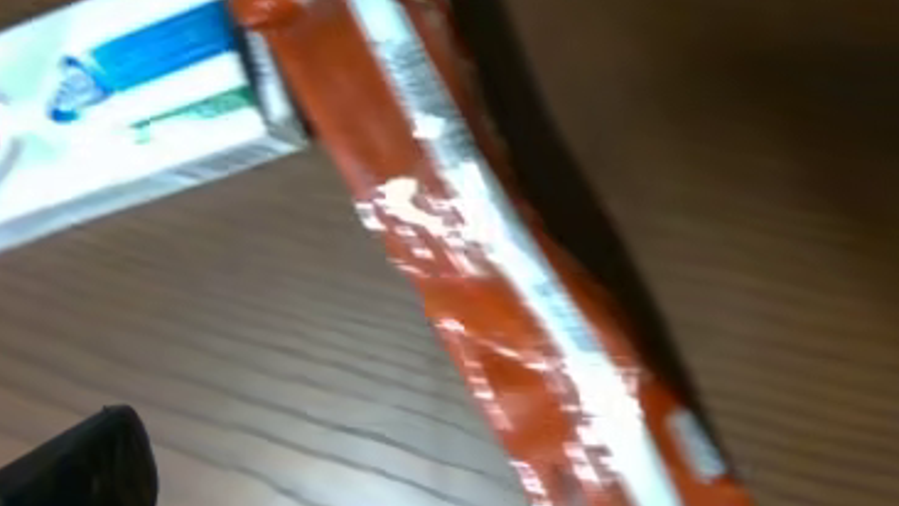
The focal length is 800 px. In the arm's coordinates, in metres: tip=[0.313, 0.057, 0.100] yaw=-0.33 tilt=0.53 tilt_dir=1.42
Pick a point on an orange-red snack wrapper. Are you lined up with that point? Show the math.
Orange-red snack wrapper: pixel (494, 266)
Where the gripper would land: (576, 353)
Offset right in the image: about -0.019 m
Offset up in the image: about 0.020 m
Image right, in the arm's axes = (cos(yaw), sin(yaw)) = (cos(-0.33), sin(-0.33)) = (0.946, -0.324)
Image up, in the arm's axes = (-sin(yaw), cos(yaw)) = (0.324, 0.946)
Move = offset right * image right + offset up * image up = -0.019 * (0.946, -0.324) + 0.020 * (0.324, 0.946) = (-0.011, 0.025) m
Goal = tip + move = (0.313, 0.057) + (-0.011, 0.025) = (0.302, 0.082) m
Length of the move = sqrt((-0.011)^2 + 0.025^2) = 0.027 m
Lined up (within 0.02 m)? 0.027 >= 0.02, so no
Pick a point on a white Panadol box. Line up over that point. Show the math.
White Panadol box: pixel (38, 158)
Where the gripper would land: (576, 353)
Offset right in the image: about -0.134 m
Offset up in the image: about 0.045 m
Image right, in the arm's axes = (cos(yaw), sin(yaw)) = (cos(-0.33), sin(-0.33)) = (0.946, -0.324)
Image up, in the arm's axes = (-sin(yaw), cos(yaw)) = (0.324, 0.946)
Move = offset right * image right + offset up * image up = -0.134 * (0.946, -0.324) + 0.045 * (0.324, 0.946) = (-0.112, 0.086) m
Goal = tip + move = (0.313, 0.057) + (-0.112, 0.086) = (0.201, 0.143) m
Length of the move = sqrt((-0.112)^2 + 0.086^2) = 0.141 m
Lined up before moving (within 0.02 m)? 0.141 >= 0.02, so no
